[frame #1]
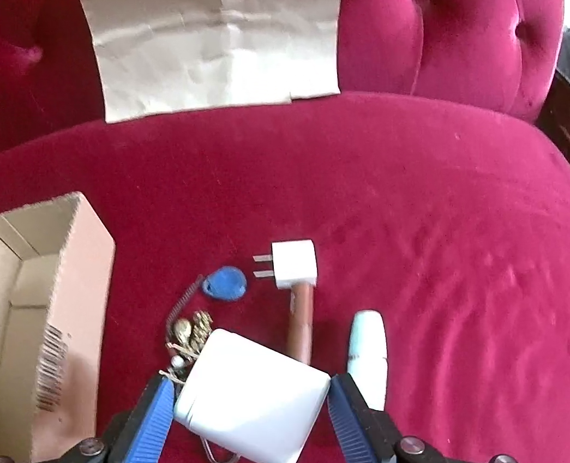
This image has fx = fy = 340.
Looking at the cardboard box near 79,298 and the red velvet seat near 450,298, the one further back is the red velvet seat.
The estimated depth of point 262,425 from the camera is 10.3 centimeters.
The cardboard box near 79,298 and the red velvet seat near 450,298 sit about 27.8 centimeters from each other.
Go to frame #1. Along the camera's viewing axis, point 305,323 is 22.2 centimeters out.
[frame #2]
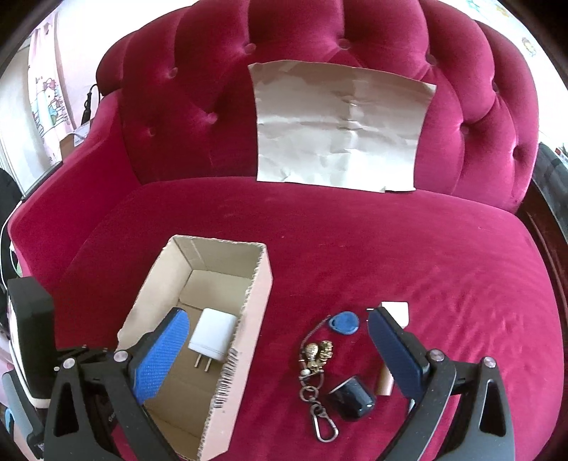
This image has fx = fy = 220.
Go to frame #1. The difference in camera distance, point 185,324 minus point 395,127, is -14.0 centimeters.
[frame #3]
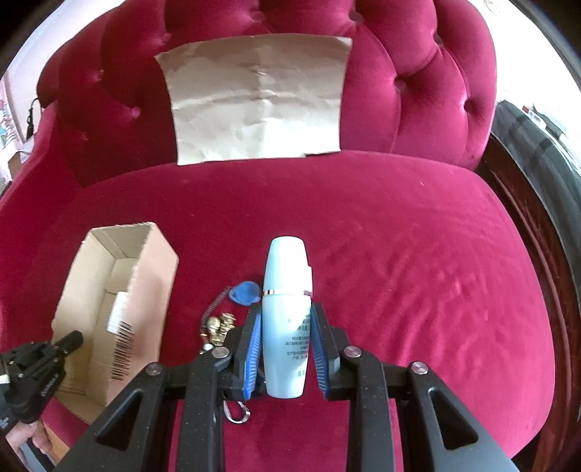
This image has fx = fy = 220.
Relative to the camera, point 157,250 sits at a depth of 20.2 centimeters.
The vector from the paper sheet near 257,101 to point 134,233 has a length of 29.1 centimeters.
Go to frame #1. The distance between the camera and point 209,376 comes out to 11.3 centimeters.
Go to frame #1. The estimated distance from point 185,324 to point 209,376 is 12.5 centimeters.
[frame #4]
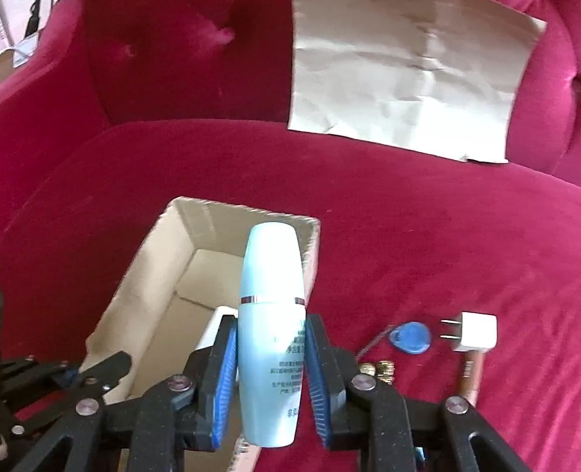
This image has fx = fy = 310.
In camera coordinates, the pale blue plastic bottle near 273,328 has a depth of 10.6 centimeters.
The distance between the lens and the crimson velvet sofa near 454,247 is 27.6 centimeters.
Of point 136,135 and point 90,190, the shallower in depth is point 90,190.
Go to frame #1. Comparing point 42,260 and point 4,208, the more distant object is point 4,208.
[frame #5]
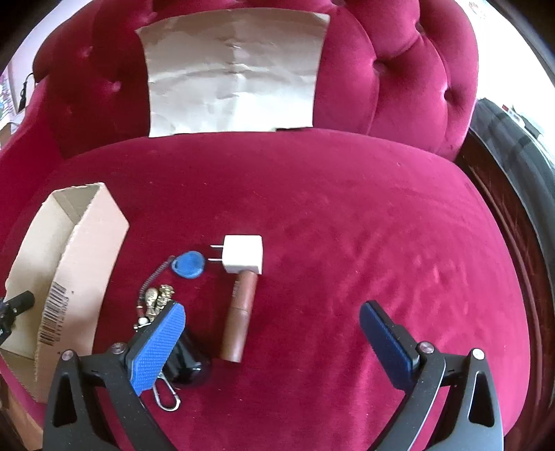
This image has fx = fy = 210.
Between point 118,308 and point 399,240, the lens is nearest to point 118,308.
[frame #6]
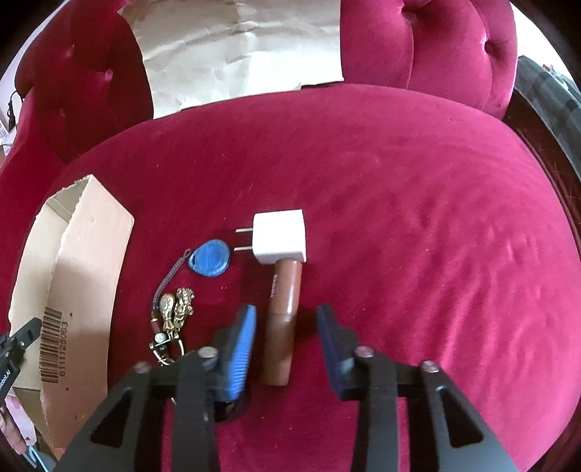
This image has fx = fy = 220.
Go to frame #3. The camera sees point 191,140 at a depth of 35.9 centimeters.
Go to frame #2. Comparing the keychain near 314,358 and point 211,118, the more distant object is point 211,118.
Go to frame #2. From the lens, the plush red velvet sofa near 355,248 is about 28.7 centimeters away.
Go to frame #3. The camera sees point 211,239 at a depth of 27.1 centimeters.
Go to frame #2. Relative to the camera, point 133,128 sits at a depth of 42.0 centimeters.
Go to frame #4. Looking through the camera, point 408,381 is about 20.7 centimeters away.
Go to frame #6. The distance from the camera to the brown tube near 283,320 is 11.9 centimeters.
